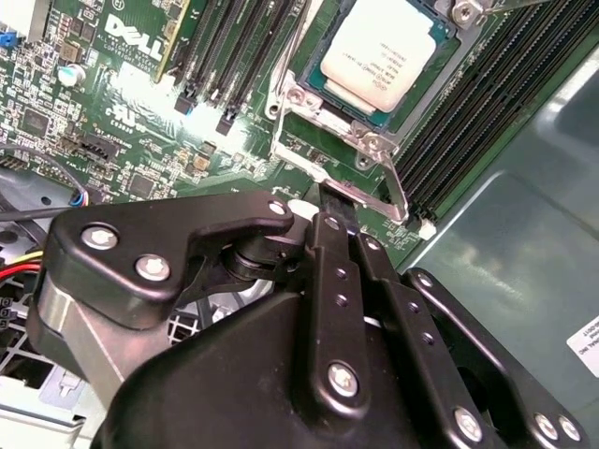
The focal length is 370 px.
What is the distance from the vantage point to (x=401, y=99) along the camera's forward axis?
0.18 meters

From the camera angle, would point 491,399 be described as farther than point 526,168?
No

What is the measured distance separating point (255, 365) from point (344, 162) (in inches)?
6.06

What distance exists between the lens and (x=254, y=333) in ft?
0.24

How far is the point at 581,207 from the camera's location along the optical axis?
151 millimetres

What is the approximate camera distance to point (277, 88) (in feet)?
0.59

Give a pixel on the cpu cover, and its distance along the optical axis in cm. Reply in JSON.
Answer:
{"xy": [370, 140], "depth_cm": 19.2}

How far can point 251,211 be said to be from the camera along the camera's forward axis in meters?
0.10

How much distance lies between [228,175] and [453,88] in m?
0.12

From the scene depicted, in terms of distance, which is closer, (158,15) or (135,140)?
(158,15)

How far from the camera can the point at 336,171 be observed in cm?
20.7

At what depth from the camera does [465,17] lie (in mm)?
165

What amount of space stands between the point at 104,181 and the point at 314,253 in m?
0.16

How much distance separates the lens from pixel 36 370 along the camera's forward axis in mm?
185

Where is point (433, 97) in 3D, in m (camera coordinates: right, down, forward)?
(0.069, -0.063, 0.187)

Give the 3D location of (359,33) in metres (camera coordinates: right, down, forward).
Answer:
(0.027, -0.084, 0.163)
